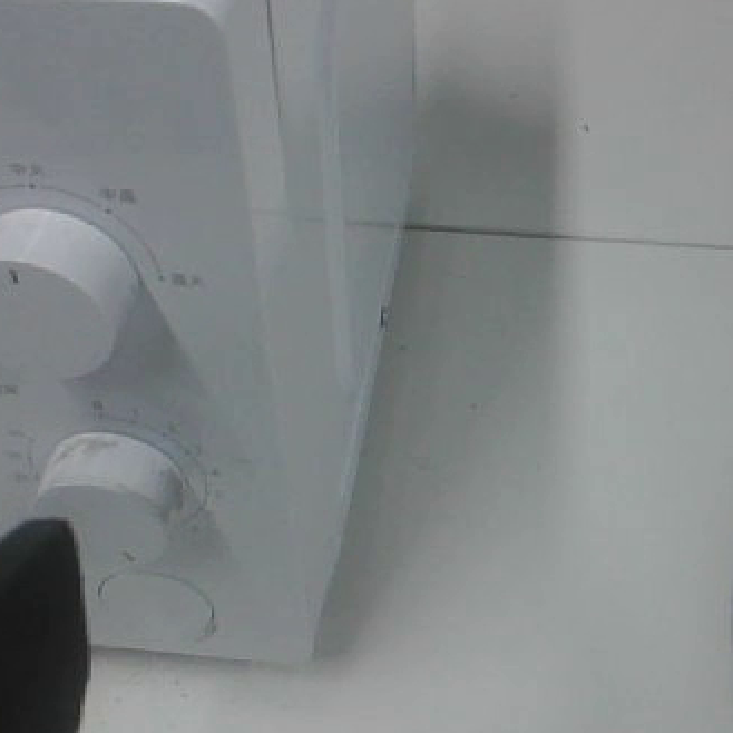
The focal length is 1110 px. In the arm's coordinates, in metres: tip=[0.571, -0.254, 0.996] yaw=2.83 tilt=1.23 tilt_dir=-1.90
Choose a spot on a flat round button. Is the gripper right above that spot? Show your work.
Flat round button: at (159, 604)
Spot straight below the gripper: below the image
Error right in the image ≈ -0.054 m
Error up in the image ≈ 0.125 m
Image right, in the arm's axes = (cos(yaw), sin(yaw)) = (cos(2.83), sin(2.83)) = (-0.952, 0.307)
Image up, in the arm's axes = (-sin(yaw), cos(yaw)) = (-0.307, -0.952)
Move = error right * image right + error up * image up = -0.054 * (-0.952, 0.307) + 0.125 * (-0.307, -0.952) = (0.013, -0.136) m
Target = tip + move = (0.571, -0.254) + (0.013, -0.136) = (0.584, -0.390) m
Length of the move = sqrt(0.013^2 + (-0.136)^2) = 0.137 m
Lined up (within 0.02 m)? 0.137 >= 0.02, so no
